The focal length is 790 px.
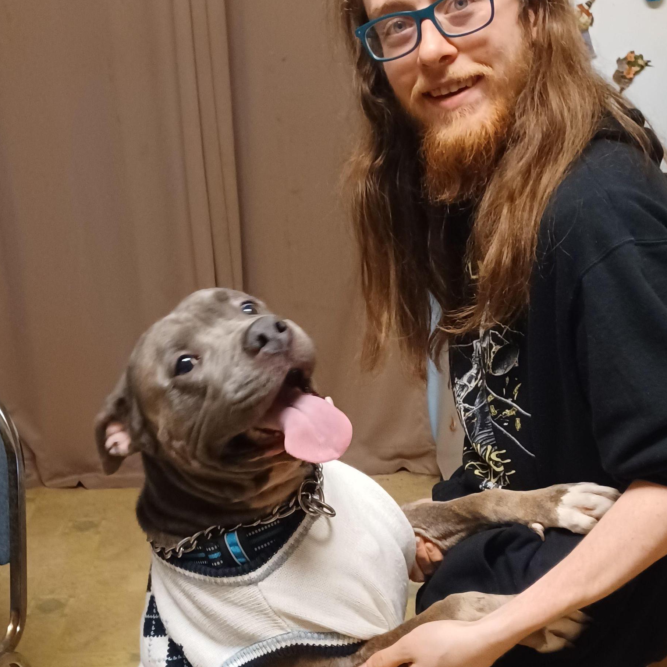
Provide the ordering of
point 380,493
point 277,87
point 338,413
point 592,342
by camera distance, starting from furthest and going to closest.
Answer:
point 277,87 → point 380,493 → point 338,413 → point 592,342

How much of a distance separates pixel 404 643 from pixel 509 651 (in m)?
0.16

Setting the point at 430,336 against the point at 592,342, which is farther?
the point at 430,336

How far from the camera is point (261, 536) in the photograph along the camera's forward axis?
3.69ft

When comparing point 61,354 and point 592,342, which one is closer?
point 592,342

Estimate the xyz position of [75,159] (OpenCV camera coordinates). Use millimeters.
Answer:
(-974, -658, 3014)

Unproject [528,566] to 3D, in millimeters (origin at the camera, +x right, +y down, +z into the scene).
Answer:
(273, 324, 1099)

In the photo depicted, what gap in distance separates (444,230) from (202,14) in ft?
6.26

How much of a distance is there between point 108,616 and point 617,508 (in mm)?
2140

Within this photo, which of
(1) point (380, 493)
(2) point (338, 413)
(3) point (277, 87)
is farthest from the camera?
(3) point (277, 87)

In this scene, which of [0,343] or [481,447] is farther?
[0,343]

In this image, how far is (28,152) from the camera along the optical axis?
2.99 m

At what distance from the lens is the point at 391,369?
123 inches

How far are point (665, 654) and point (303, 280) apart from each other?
2.21 meters

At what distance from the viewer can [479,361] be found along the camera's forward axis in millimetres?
1138

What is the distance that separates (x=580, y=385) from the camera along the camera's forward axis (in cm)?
96

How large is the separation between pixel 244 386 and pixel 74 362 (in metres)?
2.33

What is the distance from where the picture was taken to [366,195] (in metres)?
1.38

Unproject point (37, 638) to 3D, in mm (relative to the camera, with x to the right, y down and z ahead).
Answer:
(-930, 961, 2547)

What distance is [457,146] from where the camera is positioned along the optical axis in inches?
43.2

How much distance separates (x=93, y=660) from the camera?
2444mm

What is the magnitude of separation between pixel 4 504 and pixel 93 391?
152 cm

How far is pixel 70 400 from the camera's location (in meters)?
3.29
